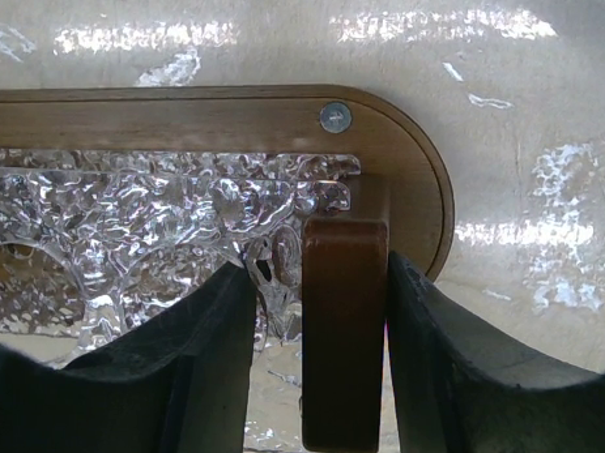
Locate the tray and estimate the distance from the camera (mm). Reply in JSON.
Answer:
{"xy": [408, 157], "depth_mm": 186}

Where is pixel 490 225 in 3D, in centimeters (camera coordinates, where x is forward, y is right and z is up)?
(21.6, 8.0, 0.1)

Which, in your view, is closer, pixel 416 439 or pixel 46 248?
pixel 416 439

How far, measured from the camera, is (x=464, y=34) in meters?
0.196

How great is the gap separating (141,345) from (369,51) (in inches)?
6.23

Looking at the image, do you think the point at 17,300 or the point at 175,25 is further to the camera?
the point at 175,25

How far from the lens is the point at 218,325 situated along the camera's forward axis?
0.304 ft

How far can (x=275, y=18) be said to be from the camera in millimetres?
205

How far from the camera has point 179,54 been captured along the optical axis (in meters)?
0.214

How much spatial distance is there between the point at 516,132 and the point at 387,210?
102mm

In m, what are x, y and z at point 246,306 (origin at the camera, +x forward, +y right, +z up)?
(0.116, -0.012, -0.018)

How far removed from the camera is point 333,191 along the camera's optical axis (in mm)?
133

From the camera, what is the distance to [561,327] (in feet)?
0.737

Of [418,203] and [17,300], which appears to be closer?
[17,300]

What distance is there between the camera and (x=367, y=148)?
18.7 cm

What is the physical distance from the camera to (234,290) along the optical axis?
11.3 cm

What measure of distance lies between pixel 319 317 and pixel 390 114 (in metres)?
0.092

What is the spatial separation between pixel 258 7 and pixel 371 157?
7.9 centimetres

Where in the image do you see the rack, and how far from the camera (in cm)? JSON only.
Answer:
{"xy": [135, 210], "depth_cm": 13.4}

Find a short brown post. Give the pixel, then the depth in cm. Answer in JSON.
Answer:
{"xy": [343, 340], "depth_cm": 12.1}
